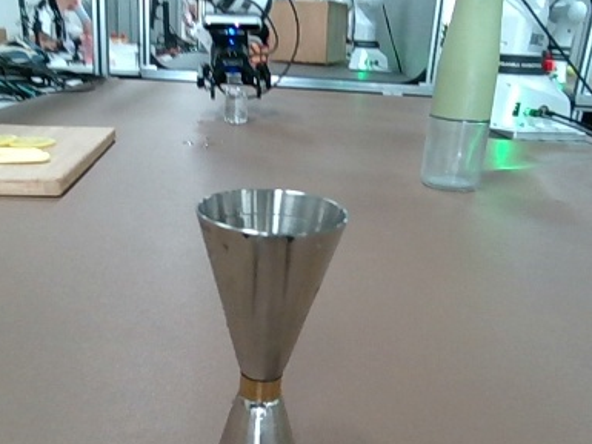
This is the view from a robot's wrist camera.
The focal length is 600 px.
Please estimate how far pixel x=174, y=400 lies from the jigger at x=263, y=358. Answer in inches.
They're about 4 inches apart.

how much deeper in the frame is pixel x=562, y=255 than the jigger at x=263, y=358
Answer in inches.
Looks like 13 inches.

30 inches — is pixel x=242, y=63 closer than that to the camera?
No

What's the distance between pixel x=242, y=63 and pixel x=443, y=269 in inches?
roughly 29 inches

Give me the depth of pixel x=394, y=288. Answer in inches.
The depth is 17 inches.

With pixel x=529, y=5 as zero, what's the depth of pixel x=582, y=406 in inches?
About -34 inches.

